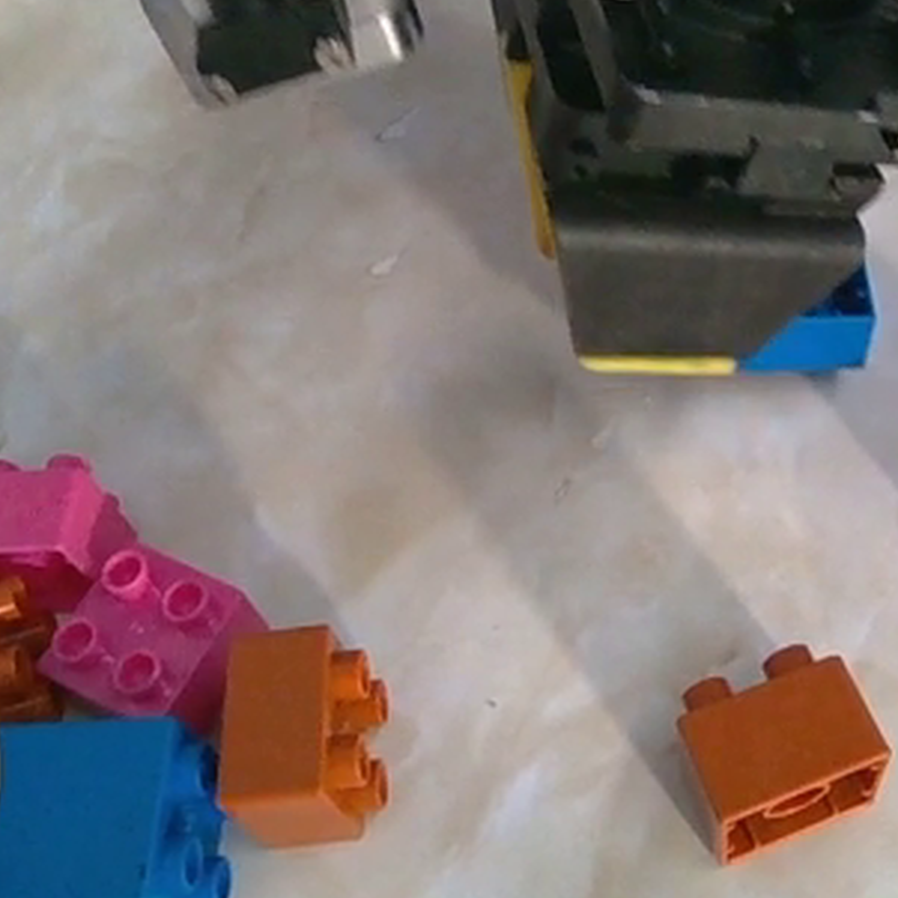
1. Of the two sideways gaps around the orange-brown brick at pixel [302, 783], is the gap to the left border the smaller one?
yes
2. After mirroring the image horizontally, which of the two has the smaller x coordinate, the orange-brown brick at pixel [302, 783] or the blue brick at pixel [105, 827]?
the orange-brown brick
